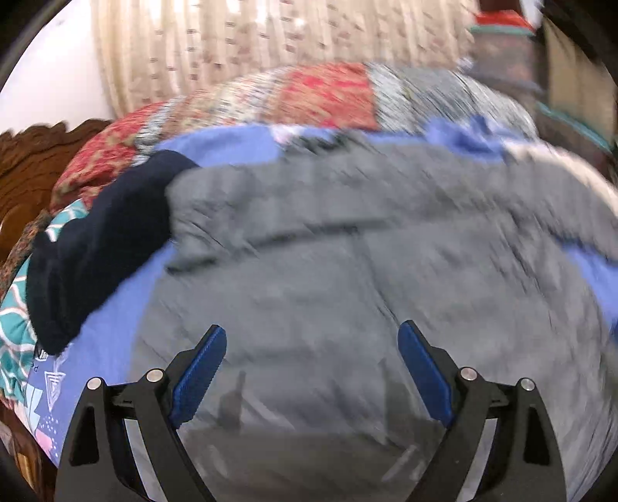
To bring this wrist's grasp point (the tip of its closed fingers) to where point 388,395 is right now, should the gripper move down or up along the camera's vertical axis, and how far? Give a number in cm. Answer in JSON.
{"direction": "down", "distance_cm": 5.1}

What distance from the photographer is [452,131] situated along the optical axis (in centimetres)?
38.7

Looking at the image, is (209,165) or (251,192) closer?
(251,192)

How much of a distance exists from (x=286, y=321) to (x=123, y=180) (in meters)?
0.43

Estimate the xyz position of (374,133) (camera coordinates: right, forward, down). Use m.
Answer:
(0.143, 0.452, -0.285)

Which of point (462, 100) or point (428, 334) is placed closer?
point (428, 334)

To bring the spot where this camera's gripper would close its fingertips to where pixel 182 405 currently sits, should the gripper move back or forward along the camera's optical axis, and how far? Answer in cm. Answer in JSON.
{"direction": "back", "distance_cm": 7.0}

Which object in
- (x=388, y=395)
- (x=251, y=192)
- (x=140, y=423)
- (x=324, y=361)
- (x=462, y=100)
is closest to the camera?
(x=140, y=423)

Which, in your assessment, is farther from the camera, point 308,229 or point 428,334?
point 308,229

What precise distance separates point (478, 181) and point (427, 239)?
0.15 metres

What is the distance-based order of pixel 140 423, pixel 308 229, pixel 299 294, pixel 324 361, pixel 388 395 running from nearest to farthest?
pixel 140 423
pixel 388 395
pixel 324 361
pixel 299 294
pixel 308 229

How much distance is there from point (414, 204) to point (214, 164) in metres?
0.42

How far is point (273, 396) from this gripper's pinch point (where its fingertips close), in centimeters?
5.9

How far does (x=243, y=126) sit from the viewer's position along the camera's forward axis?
47.4cm

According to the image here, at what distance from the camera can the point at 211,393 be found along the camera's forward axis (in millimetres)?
142

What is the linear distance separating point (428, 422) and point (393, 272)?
127 mm

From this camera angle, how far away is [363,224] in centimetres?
23.5

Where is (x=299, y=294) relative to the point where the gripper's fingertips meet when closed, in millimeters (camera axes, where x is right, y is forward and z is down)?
(-8, 67, -9)

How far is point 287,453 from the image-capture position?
11.1 centimetres

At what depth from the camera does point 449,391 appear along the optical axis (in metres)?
0.06

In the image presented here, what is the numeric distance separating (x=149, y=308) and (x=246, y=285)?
112mm

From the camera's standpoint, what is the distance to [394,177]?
27.1 cm

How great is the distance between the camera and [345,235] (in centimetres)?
23.8

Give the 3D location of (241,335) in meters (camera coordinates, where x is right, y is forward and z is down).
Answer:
(-0.052, 0.174, 0.056)

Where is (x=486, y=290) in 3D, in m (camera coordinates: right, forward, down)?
(0.153, 0.163, 0.024)

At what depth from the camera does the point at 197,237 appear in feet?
0.80

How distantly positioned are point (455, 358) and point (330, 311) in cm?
10.3
